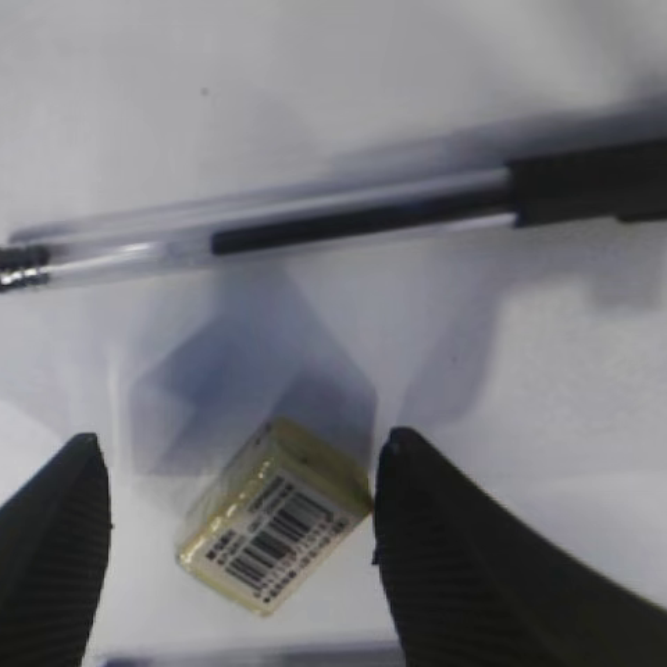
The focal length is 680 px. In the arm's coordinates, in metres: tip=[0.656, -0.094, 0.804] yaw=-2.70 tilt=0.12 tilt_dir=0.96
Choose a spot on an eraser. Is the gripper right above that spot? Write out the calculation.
Eraser: at (273, 516)
Going straight down, the gripper lands at: (236, 448)
Offset right in the picture ≈ 0.006 m
Offset up in the picture ≈ -0.010 m
Picture right, in the arm's axes = (cos(yaw), sin(yaw)) = (cos(-2.70), sin(-2.70)) = (-0.904, -0.427)
Picture up, in the arm's axes = (-sin(yaw), cos(yaw)) = (0.427, -0.904)
Move = offset right × picture right + offset up × picture up = 0.006 × (-0.904, -0.427) + (-0.010) × (0.427, -0.904) = (-0.010, 0.006) m
Target = tip + move = (0.656, -0.094) + (-0.010, 0.006) = (0.646, -0.088) m
Length of the move = √((-0.010)² + 0.006²) = 0.012 m
Lined up (within 0.02 m)? 0.012 < 0.02, so yes
